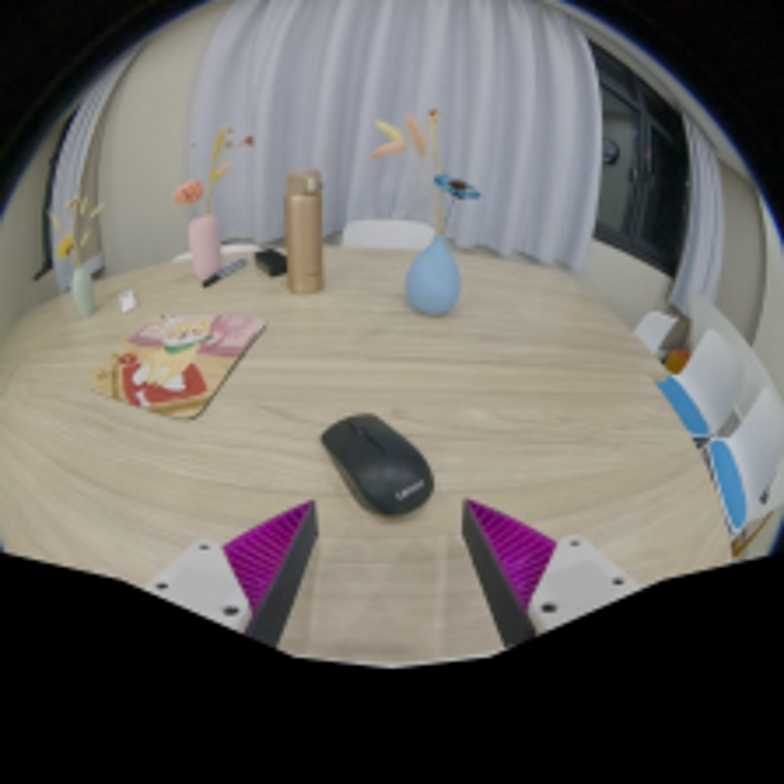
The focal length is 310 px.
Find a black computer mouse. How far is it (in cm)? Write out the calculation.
Position in the image: (386, 470)
Edge pixels: (351, 490), (403, 438)
Apparent span = √((403 − 351)² + (490 − 438)²) = 74 px
True span ≈ 5.7 cm
Distance = focal length × true span / apparent span = 310 × 5.7 / 74 = 23.9 cm
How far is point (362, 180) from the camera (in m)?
0.89
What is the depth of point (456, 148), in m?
0.85
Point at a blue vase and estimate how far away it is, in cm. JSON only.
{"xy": [435, 285], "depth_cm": 42.0}
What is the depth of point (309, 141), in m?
0.78
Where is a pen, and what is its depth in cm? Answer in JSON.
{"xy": [239, 264], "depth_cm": 59.4}
